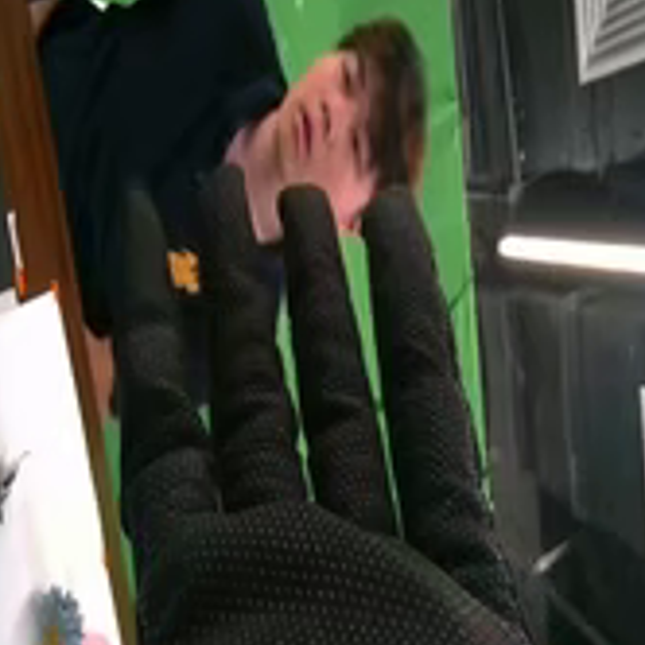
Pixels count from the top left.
**Need depth of point <491, 184> from the camera. Tell me briefly.**
Close to 280.5 cm.

**What's the z-distance of point <549, 472> from the camera? Tell me briefly.**
About 268.1 cm.

**the depth at point <631, 305>? Tell me briefly.**
Close to 206.4 cm.

**When you look at this picture and think about how far things are from the camera, which would you say is nearer, the blue flower at <60, 627> or point <64, 584>? Tell me briefly.**
The blue flower at <60, 627> is in front.

**Judging by depth only, is point <483, 277> nearer to the viewer than point <52, 441>? (Y/N)**
N.

